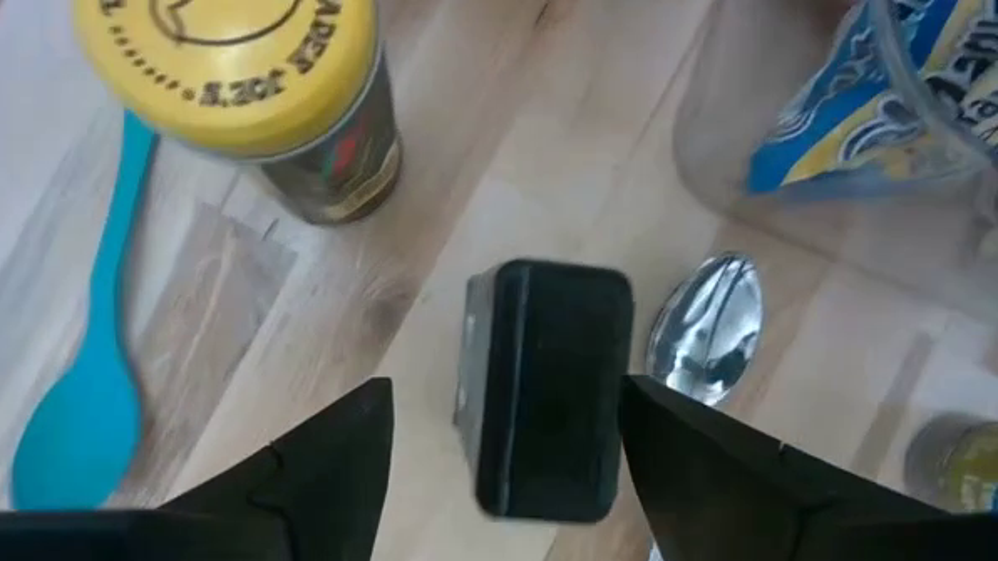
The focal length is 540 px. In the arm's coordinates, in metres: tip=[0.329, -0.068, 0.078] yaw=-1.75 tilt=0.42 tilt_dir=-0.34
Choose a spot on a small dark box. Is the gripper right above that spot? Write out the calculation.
Small dark box: at (550, 310)
Going straight down, the gripper lands at: (510, 397)
Offset right in the image: about 0.009 m
Offset up in the image: about 0.018 m
Image right, in the arm's axes = (cos(yaw), sin(yaw)) = (cos(-1.75), sin(-1.75)) = (-0.178, -0.984)
Image up, in the arm's axes = (-sin(yaw), cos(yaw)) = (0.984, -0.178)
Move = offset right * image right + offset up * image up = 0.009 * (-0.178, -0.984) + 0.018 * (0.984, -0.178) = (0.016, -0.012) m
Goal = tip + move = (0.329, -0.068) + (0.016, -0.012) = (0.345, -0.080) m
Distance to move = sqrt(0.016^2 + (-0.012)^2) = 0.02000 m
Lined up (within 0.02 m)? 0.02000 >= 0.02, so no
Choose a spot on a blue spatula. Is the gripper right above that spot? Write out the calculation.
Blue spatula: at (81, 436)
Going straight down, the gripper lands at: (510, 397)
Offset right in the image: about -0.134 m
Offset up in the image: about -0.020 m
Image right, in the arm's axes = (cos(yaw), sin(yaw)) = (cos(-1.75), sin(-1.75)) = (-0.178, -0.984)
Image up, in the arm's axes = (-sin(yaw), cos(yaw)) = (0.984, -0.178)
Move = offset right * image right + offset up * image up = -0.134 * (-0.178, -0.984) + (-0.020) * (0.984, -0.178) = (0.004, 0.135) m
Goal = tip + move = (0.329, -0.068) + (0.004, 0.135) = (0.333, 0.067) m
Distance to move = sqrt(0.004^2 + 0.135^2) = 0.135 m
Lined up (within 0.02 m)? 0.135 >= 0.02, so no
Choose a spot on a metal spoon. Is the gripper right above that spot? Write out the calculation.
Metal spoon: at (709, 320)
Going straight down, the gripper lands at: (510, 397)
Offset right in the image: about 0.077 m
Offset up in the image: about 0.018 m
Image right, in the arm's axes = (cos(yaw), sin(yaw)) = (cos(-1.75), sin(-1.75)) = (-0.178, -0.984)
Image up, in the arm's axes = (-sin(yaw), cos(yaw)) = (0.984, -0.178)
Move = offset right * image right + offset up * image up = 0.077 * (-0.178, -0.984) + 0.018 * (0.984, -0.178) = (0.004, -0.079) m
Goal = tip + move = (0.329, -0.068) + (0.004, -0.079) = (0.333, -0.147) m
Distance to move = sqrt(0.004^2 + (-0.079)^2) = 0.079 m
Lined up (within 0.02 m)? 0.079 >= 0.02, so no
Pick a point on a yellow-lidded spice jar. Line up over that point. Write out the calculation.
Yellow-lidded spice jar: at (252, 76)
Going straight down, the gripper lands at: (510, 397)
Offset right in the image: about -0.045 m
Offset up in the image: about 0.054 m
Image right, in the arm's axes = (cos(yaw), sin(yaw)) = (cos(-1.75), sin(-1.75)) = (-0.178, -0.984)
Image up, in the arm's axes = (-sin(yaw), cos(yaw)) = (0.984, -0.178)
Move = offset right * image right + offset up * image up = -0.045 * (-0.178, -0.984) + 0.054 * (0.984, -0.178) = (0.061, 0.035) m
Goal = tip + move = (0.329, -0.068) + (0.061, 0.035) = (0.390, -0.033) m
Distance to move = sqrt(0.061^2 + 0.035^2) = 0.070 m
Lined up already (within 0.02 m)? 0.070 >= 0.02, so no
